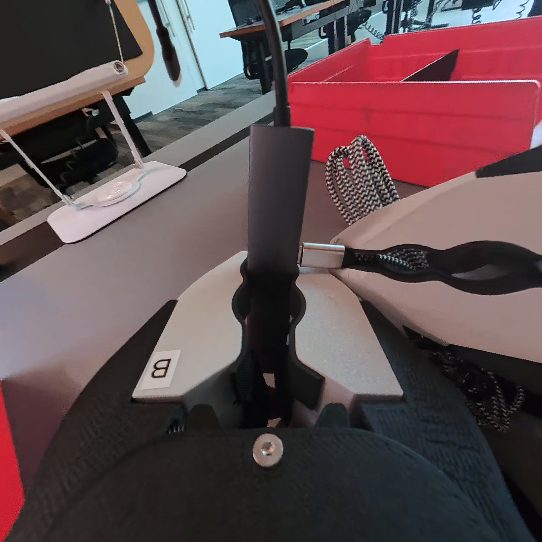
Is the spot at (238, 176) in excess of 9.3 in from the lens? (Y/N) Y.
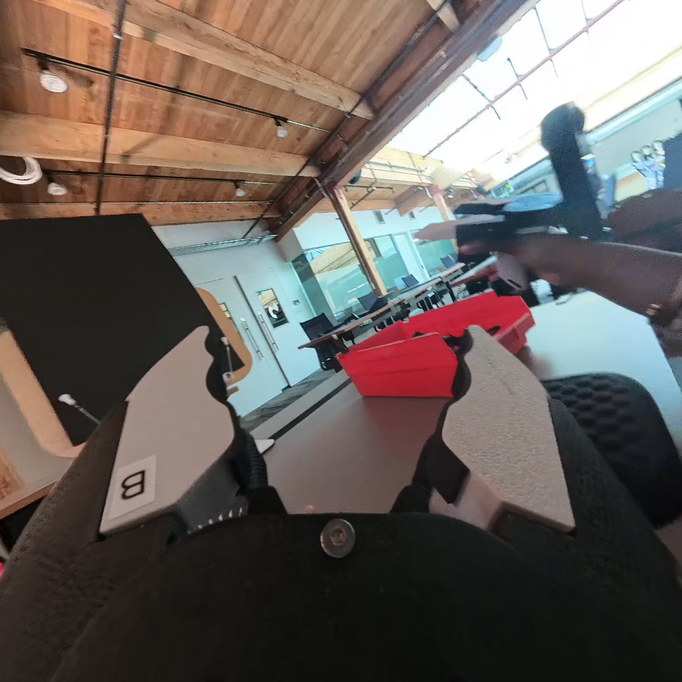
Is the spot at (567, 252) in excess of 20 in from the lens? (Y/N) N.
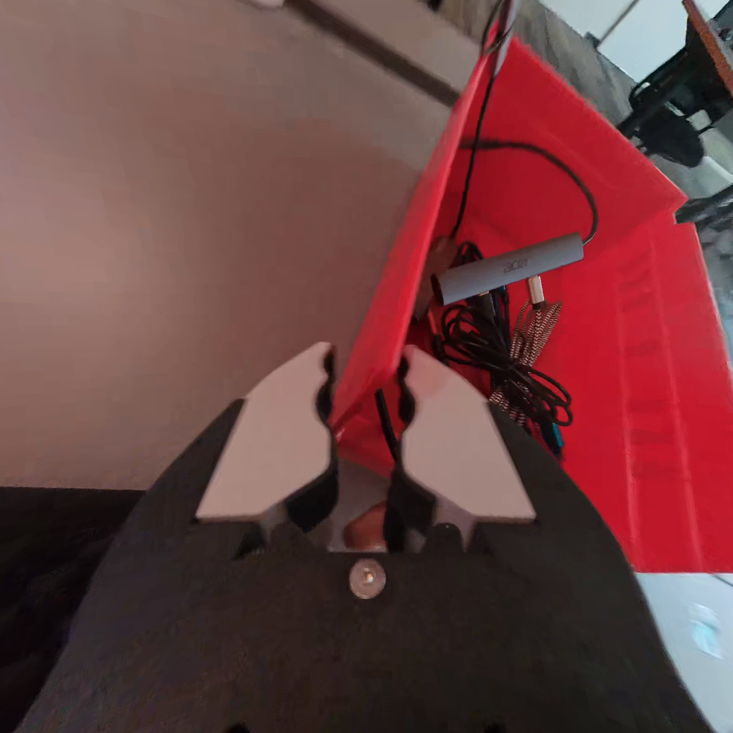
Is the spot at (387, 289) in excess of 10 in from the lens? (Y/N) N.
